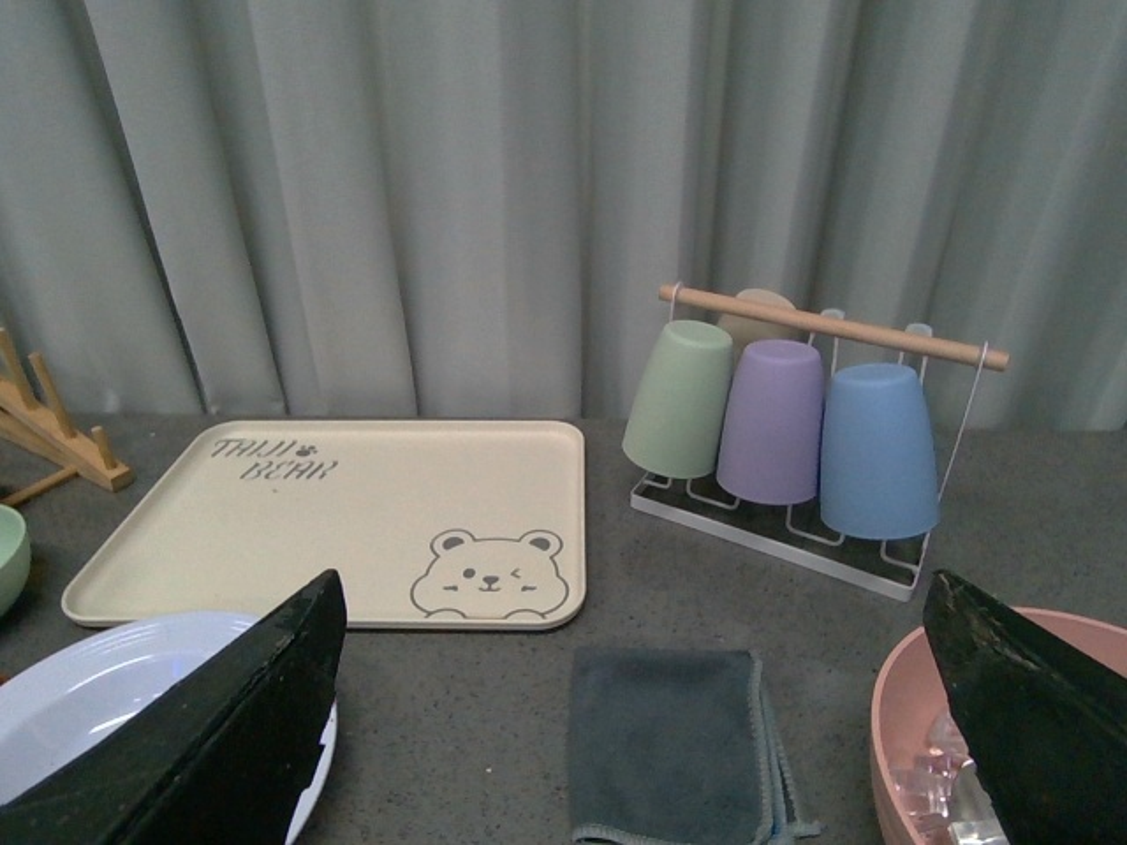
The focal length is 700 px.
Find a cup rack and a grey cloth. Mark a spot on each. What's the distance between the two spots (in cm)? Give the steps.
Cup rack: at (775, 541), depth ≈ 55.4 cm
Grey cloth: at (677, 742), depth ≈ 40.2 cm
Difference in the image plane ≈ 13.7 cm
Depth difference = 55.4 − 40.2 = 15.2 cm
Total distance = √(difference in the image plane² + depth difference²) = √(13.7² + 15.2²) = 20.5 cm
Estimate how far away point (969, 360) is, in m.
0.47
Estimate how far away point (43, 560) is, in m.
0.56
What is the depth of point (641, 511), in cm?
60.7
